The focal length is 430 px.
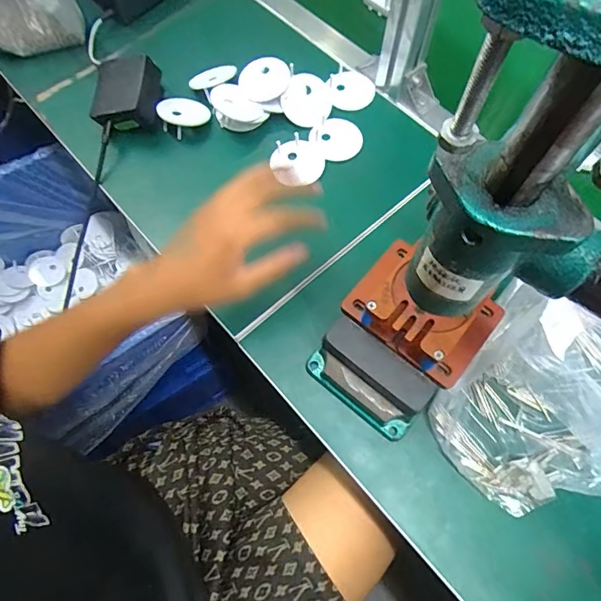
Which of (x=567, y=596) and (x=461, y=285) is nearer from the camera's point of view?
(x=461, y=285)

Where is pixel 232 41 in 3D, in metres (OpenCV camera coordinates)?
(-0.109, -0.416, 0.686)

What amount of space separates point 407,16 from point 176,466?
55.9 centimetres

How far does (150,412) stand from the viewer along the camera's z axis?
2.689 feet

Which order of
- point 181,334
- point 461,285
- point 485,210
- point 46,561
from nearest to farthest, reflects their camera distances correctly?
point 485,210, point 461,285, point 46,561, point 181,334

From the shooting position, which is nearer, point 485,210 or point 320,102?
point 485,210

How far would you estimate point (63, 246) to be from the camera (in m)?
0.861

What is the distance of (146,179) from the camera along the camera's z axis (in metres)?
0.542

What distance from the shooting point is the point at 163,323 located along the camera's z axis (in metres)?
0.605

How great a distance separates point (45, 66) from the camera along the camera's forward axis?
545 mm

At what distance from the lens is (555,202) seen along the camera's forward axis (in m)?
0.169

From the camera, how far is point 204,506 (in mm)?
484

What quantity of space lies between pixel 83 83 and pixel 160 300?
0.353 meters

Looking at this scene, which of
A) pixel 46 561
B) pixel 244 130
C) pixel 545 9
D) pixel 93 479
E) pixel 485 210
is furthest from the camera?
pixel 244 130

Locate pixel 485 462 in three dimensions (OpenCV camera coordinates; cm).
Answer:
(16.3, 14.2, 37.6)

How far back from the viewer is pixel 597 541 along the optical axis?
1.156 feet

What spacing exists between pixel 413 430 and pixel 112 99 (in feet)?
1.564

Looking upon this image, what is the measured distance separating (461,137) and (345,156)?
365mm

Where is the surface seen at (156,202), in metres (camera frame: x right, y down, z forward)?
(-0.195, -0.133, 0.579)

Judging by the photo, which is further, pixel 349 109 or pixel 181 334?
pixel 181 334

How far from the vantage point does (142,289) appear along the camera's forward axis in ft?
1.162

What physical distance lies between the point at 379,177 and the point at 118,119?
0.301 meters

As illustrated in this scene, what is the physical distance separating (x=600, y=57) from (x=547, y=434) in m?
0.368
